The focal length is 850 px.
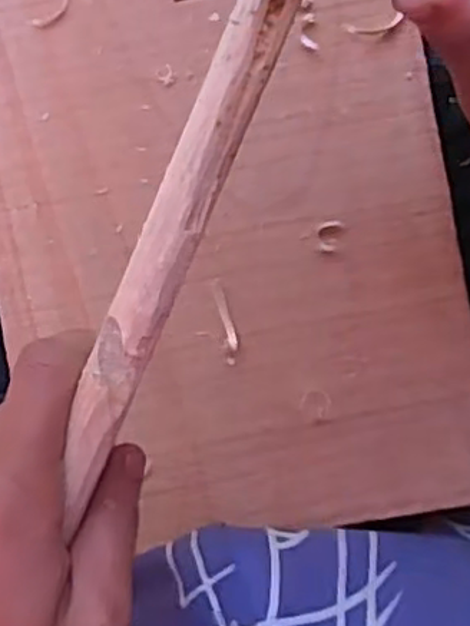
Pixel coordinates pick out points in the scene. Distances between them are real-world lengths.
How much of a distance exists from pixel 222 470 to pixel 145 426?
0.041 m

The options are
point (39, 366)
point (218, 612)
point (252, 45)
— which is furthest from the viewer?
point (218, 612)

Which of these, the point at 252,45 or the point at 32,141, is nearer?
the point at 252,45

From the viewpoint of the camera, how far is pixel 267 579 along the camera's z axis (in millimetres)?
353

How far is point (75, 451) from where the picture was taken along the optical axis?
0.251 m

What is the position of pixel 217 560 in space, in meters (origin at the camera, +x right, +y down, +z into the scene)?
(-0.008, 0.097, 0.356)

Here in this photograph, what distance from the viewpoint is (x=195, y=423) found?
0.384 meters

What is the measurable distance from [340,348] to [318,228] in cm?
5.4

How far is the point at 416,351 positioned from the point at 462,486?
64 millimetres

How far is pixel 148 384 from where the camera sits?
0.377 m

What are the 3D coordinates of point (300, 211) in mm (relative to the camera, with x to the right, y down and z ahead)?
(29, -46, 379)

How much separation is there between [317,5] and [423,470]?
212 millimetres

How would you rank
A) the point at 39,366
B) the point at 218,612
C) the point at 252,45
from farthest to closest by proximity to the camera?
1. the point at 218,612
2. the point at 39,366
3. the point at 252,45

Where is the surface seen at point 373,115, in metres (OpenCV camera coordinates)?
(0.062, -0.088, 0.376)

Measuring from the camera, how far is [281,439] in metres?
0.392

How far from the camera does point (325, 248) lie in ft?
1.245

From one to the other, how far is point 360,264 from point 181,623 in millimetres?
165

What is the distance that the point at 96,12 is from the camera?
360mm

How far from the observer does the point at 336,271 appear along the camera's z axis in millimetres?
384

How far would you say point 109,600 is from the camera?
0.837ft

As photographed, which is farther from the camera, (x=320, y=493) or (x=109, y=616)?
(x=320, y=493)

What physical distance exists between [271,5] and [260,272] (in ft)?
0.565

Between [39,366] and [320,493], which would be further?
[320,493]
